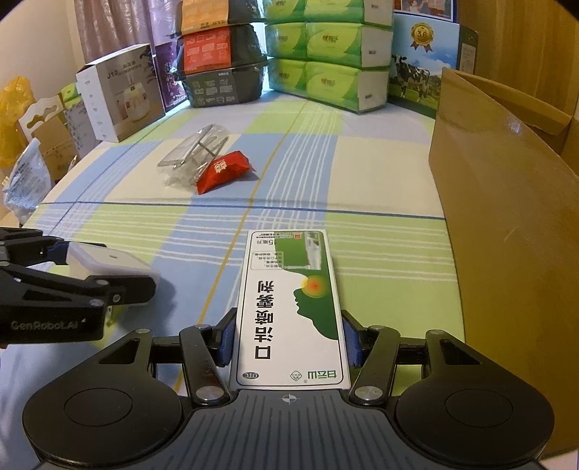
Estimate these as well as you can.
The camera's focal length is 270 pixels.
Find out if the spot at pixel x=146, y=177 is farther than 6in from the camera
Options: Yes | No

Yes

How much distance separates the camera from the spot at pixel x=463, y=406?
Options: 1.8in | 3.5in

1.8in

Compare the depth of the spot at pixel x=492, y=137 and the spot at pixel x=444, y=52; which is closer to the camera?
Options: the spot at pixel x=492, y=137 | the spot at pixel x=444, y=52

the spot at pixel x=492, y=137

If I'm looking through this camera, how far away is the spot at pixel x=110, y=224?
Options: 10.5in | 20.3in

10.5in

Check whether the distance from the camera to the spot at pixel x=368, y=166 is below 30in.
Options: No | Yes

Yes

